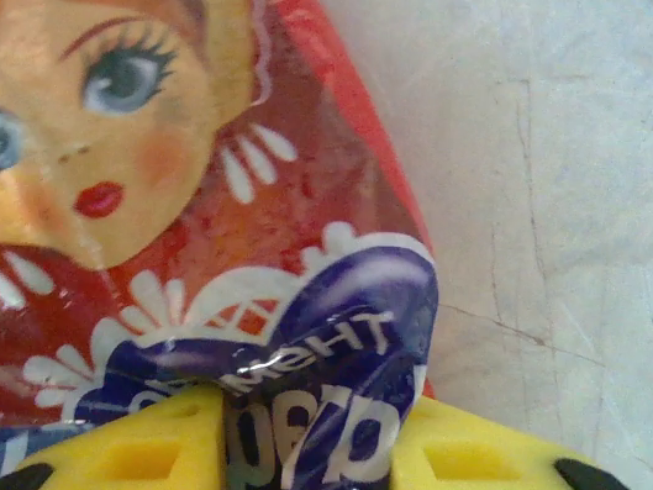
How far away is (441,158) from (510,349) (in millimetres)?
47

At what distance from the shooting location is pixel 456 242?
11.1 cm

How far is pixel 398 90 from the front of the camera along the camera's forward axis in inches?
4.16

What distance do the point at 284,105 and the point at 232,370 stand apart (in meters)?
0.042

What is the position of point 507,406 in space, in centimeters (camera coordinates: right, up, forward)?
(4.3, -3.8, 11.9)

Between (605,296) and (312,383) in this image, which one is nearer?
(312,383)

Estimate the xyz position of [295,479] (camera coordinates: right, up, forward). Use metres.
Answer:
(-0.005, -0.034, 0.071)

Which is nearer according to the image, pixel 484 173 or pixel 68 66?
pixel 68 66

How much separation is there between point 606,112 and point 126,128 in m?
0.091

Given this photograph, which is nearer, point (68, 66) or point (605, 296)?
point (68, 66)

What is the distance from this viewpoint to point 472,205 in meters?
0.109

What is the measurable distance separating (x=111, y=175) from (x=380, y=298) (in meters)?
0.045

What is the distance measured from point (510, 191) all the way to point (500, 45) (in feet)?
0.100

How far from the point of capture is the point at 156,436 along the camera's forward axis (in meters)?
0.071

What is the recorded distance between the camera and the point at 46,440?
8.4cm

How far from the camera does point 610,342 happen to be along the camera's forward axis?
111 millimetres

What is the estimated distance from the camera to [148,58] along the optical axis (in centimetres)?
7.0

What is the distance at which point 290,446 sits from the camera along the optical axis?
0.077 meters

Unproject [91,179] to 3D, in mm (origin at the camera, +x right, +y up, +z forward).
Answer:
(-36, 10, 71)

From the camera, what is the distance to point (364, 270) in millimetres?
73

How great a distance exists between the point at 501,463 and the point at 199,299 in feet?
0.160
